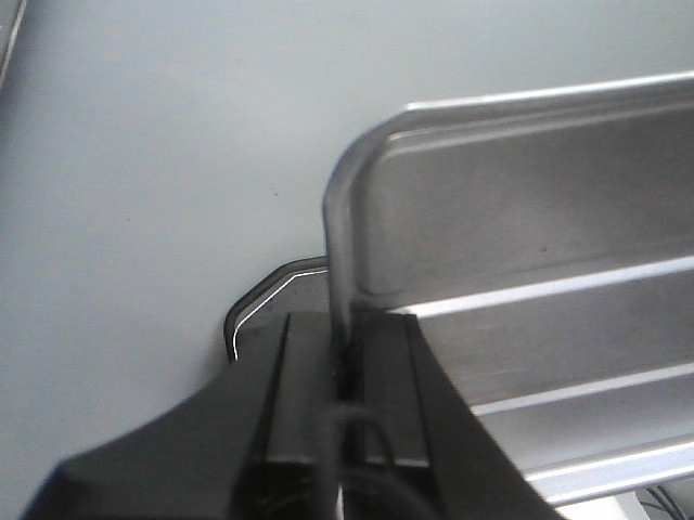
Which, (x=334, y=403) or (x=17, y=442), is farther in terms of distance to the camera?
(x=17, y=442)

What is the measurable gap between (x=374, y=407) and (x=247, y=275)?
0.947 m

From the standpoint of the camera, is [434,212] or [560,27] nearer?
[434,212]

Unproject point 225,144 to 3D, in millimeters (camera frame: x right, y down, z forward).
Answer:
(-191, -157, 946)

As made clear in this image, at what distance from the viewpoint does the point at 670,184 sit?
142 mm

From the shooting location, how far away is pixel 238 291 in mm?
1017

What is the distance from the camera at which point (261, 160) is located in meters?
0.961

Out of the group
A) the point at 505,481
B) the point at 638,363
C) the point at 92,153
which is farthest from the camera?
the point at 92,153

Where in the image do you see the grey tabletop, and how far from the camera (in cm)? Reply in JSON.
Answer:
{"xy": [141, 163], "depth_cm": 91.6}

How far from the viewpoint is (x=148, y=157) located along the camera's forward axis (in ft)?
3.008

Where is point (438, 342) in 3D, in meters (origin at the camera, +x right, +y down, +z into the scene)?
(0.029, 0.030, 0.149)

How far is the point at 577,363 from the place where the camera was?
0.528ft

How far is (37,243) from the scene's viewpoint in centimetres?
90.1

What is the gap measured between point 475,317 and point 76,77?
897 mm

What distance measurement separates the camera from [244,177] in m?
0.963

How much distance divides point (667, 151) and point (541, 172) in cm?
3.4

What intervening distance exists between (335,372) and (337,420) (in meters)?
0.015

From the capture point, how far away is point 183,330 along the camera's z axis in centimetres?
100.2
